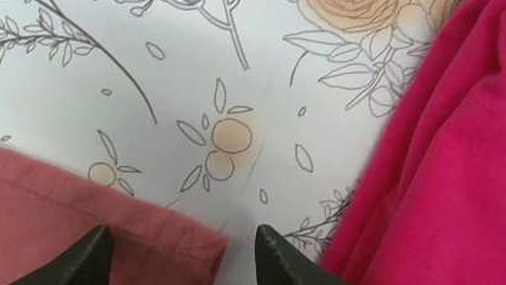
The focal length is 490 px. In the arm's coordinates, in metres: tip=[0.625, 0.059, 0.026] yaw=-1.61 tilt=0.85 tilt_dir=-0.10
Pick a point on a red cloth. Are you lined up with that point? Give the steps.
Red cloth: pixel (462, 230)
Spot straight below the gripper: (180, 233)
Error right in the image ~ 0.077 m
Error up in the image ~ 0.004 m
Image right, in the arm's axes = (cos(yaw), sin(yaw)) = (cos(-1.61), sin(-1.61)) = (-0.039, -0.999)
Image up, in the arm's axes = (-sin(yaw), cos(yaw)) = (0.999, -0.039)
Move = error right * image right + error up * image up = 0.077 * (-0.039, -0.999) + 0.004 * (0.999, -0.039) = (0.001, -0.077) m
Goal = tip + move = (0.625, 0.059) + (0.001, -0.077) = (0.626, -0.018) m
Length of the move = sqrt(0.001**2 + (-0.077)**2) = 0.077 m
Lined up (within 0.02 m)? 0.077 >= 0.02, so no
